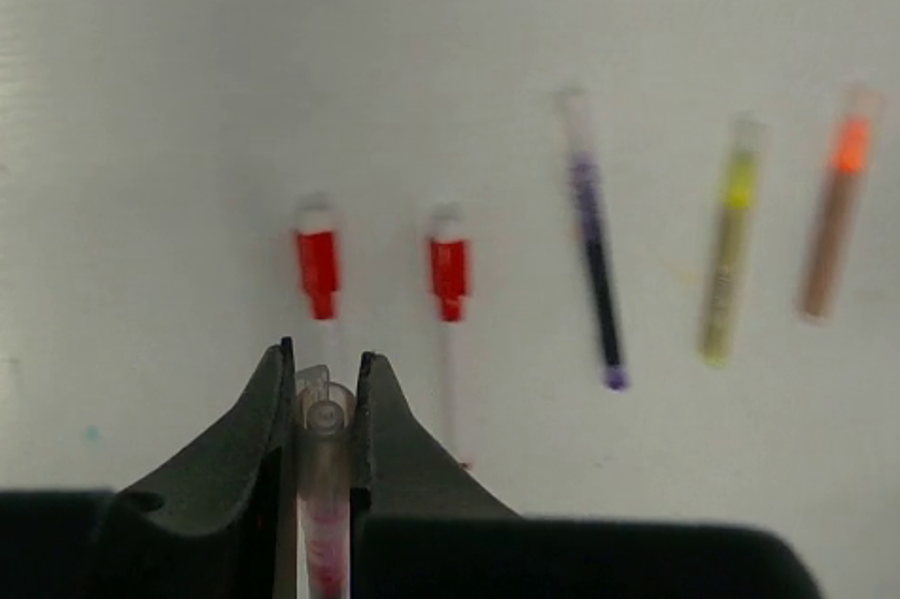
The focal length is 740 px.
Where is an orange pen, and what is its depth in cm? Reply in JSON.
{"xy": [865, 102], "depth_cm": 36.3}
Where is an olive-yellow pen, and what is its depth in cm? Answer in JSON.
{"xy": [738, 197], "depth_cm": 34.4}
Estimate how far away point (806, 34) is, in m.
0.34
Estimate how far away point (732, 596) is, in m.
0.03
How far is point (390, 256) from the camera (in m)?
0.29
